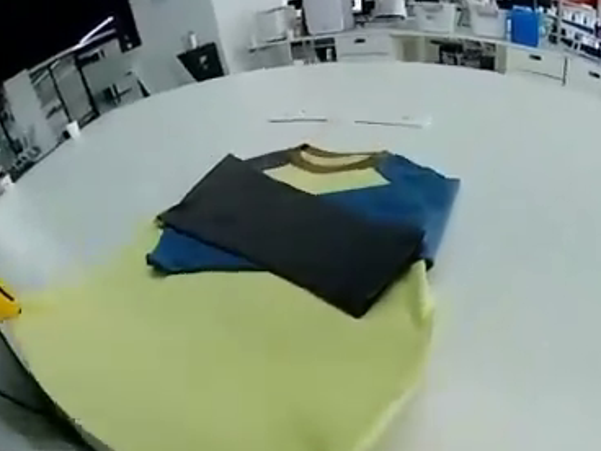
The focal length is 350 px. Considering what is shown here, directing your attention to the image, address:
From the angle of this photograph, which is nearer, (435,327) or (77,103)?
(435,327)

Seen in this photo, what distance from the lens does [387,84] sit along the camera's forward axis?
0.77 metres

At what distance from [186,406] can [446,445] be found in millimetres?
168

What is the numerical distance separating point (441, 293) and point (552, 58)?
7.483ft

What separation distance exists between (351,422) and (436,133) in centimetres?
45.4

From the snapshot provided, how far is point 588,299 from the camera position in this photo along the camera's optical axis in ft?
0.68

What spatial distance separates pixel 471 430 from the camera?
15.6cm

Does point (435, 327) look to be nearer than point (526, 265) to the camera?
Yes

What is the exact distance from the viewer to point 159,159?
65.0 centimetres

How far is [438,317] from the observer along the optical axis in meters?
0.23

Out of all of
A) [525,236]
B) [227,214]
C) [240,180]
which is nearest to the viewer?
[525,236]

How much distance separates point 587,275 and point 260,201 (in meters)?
0.35

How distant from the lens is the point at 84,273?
0.38m

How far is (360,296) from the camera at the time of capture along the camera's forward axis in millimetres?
247

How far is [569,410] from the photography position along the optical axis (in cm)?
14.5

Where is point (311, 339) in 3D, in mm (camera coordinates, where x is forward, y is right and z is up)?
(222, 7, -76)

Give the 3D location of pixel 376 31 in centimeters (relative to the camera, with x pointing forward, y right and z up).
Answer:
(211.3, 47.3, 139.6)

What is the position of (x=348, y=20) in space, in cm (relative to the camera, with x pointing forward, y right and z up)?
(229.4, 31.0, 160.4)

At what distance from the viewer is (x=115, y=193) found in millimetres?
579

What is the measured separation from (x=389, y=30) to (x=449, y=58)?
2.31 m

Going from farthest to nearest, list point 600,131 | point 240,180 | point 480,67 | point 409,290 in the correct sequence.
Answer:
point 480,67
point 600,131
point 240,180
point 409,290

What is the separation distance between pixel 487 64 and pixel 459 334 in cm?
486.5

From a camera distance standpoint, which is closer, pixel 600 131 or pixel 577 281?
pixel 577 281
